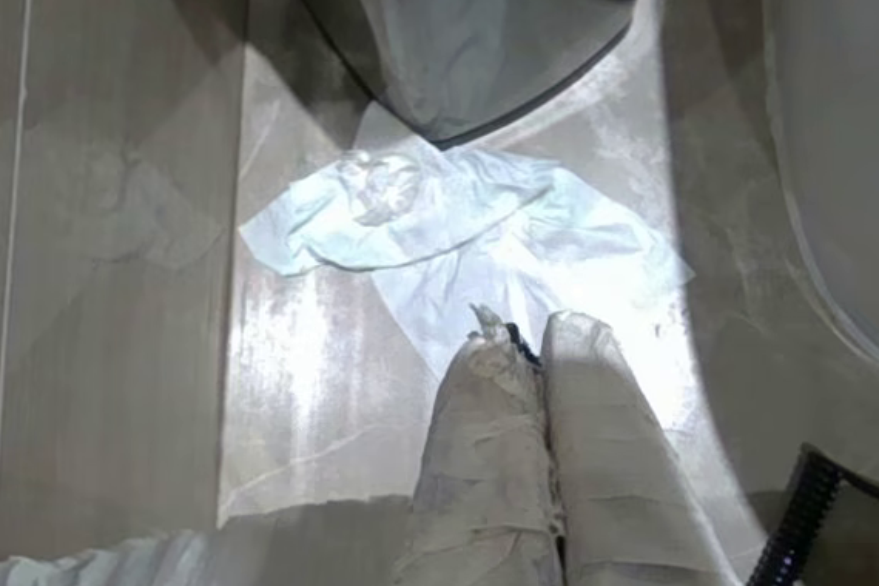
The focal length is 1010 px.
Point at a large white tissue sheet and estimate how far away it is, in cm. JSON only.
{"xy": [475, 227], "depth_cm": 62.8}
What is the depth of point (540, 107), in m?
0.65
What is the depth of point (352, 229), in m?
0.64
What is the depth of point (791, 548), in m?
0.63
